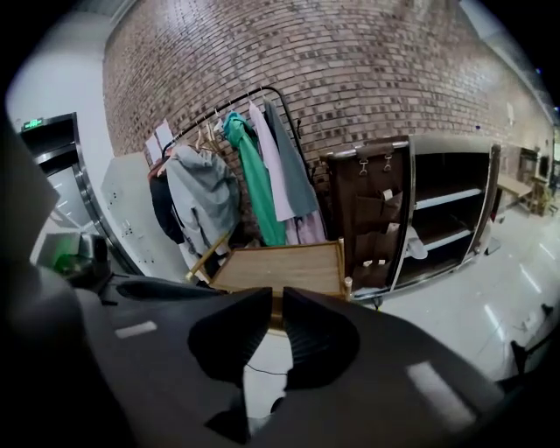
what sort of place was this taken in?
it's indoors, in a room with a shiny pale floor.
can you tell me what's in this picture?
a wide-angle view of a room with clothes hanging on a dark rack, a brown-sided shelf unit next to it, and the dark gripper in the foreground.
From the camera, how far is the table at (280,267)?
roughly 606 mm
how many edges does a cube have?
12 edges
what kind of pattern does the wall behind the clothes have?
a brick pattern
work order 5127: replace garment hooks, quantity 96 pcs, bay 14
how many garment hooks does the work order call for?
96 pcs
